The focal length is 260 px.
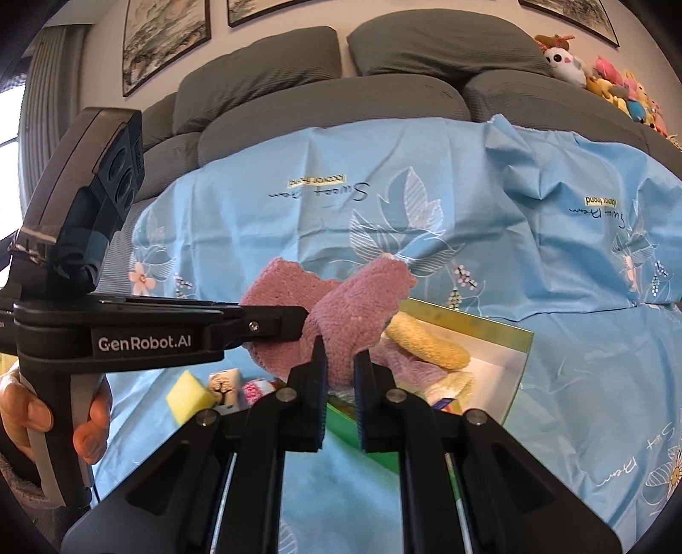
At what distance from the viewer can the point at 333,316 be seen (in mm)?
116

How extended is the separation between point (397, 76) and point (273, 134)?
33.4 centimetres

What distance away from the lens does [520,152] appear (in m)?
0.34

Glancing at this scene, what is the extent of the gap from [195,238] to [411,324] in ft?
1.49

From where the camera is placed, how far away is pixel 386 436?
6.4 centimetres

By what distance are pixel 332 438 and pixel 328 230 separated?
0.30m

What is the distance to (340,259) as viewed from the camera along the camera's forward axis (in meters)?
0.41

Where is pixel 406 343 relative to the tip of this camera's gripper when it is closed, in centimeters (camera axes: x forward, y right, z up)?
(14.0, 6.7, -3.3)

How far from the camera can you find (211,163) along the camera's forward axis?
48.4 centimetres

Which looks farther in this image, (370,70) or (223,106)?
(223,106)

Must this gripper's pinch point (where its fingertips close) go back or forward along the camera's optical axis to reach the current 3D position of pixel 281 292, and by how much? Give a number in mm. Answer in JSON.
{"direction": "forward", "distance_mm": 20}

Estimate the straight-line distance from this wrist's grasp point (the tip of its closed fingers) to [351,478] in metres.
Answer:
0.18

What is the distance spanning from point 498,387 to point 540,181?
343mm

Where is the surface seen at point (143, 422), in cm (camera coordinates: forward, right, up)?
(27.9, -31.8, -23.0)

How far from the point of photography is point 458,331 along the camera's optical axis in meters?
0.33

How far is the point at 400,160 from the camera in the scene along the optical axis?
370mm

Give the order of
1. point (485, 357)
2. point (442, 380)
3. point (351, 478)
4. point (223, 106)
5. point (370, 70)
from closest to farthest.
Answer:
point (351, 478) < point (442, 380) < point (485, 357) < point (370, 70) < point (223, 106)

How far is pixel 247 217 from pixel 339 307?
0.39 meters

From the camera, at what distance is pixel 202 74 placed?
0.57 metres

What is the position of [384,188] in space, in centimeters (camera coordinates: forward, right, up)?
(38.1, 6.4, 13.9)

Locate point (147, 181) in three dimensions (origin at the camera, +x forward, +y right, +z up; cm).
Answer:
(63.4, -63.5, 31.7)

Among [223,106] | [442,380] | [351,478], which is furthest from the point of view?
[223,106]

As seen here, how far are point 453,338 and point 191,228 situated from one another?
531 mm

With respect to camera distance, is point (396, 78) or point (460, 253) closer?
point (460, 253)

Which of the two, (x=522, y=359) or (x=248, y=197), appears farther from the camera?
(x=248, y=197)

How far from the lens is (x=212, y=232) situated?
0.47 metres

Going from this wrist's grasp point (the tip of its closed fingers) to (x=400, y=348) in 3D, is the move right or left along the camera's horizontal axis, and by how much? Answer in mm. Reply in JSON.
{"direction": "right", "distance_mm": 65}
